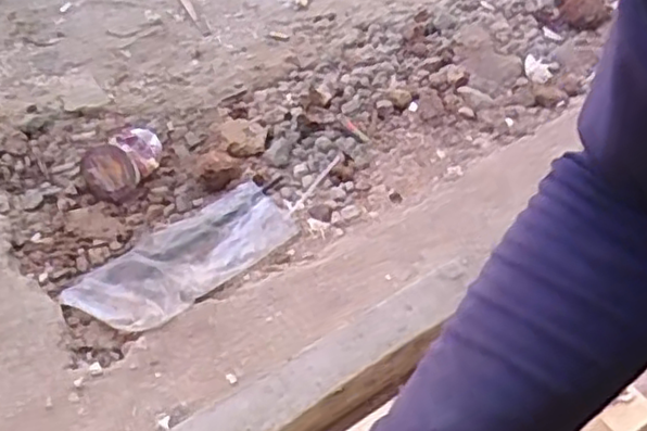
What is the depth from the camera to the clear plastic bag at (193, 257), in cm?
73.4
